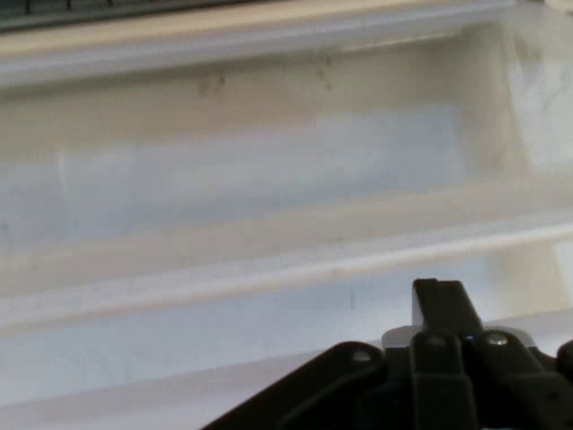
delta depth the spot at (345, 8) vs the spot at (315, 377)?
Approx. 18 centimetres

How far does the spot at (344, 15) lie from the point of view of this shot?
Approx. 30 centimetres

how far is it the spot at (335, 367) to the spot at (345, 8)
Approx. 21 centimetres

what depth is the spot at (428, 422) at
Approx. 10 centimetres

